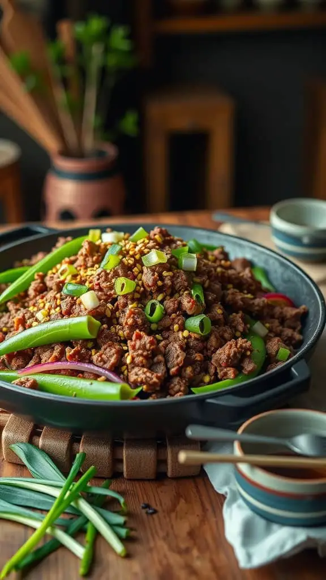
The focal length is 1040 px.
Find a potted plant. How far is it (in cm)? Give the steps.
Pixel: (84, 116)
Edge pixels: (84, 22), (84, 217)
Span in pixels = 217 − 22 = 195 px
Actual span ≈ 34.5 cm
Distance from the camera = focal length × actual span / span in pixels = 1040 × 34.5 / 195 = 184.0 cm
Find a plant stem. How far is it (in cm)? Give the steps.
Pixel: (91, 98)
Edge pixels: (85, 154), (97, 42)
Span in pixels = √((97 − 85)² + (154 − 42)²) = 113 px
Actual span ≈ 20.8 cm
Distance from the camera = focal length × actual span / span in pixels = 1040 × 20.8 / 113 = 191.4 cm
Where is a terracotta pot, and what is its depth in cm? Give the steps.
Pixel: (84, 186)
Edge pixels: (44, 201), (119, 173)
Span in pixels = √((119 − 44)² + (201 − 173)²) = 80 px
Actual span ≈ 13.9 cm
Distance from the camera = focal length × actual span / span in pixels = 1040 × 13.9 / 80 = 180.7 cm
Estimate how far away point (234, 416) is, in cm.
106.1
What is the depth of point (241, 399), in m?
1.06
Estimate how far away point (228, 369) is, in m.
1.11
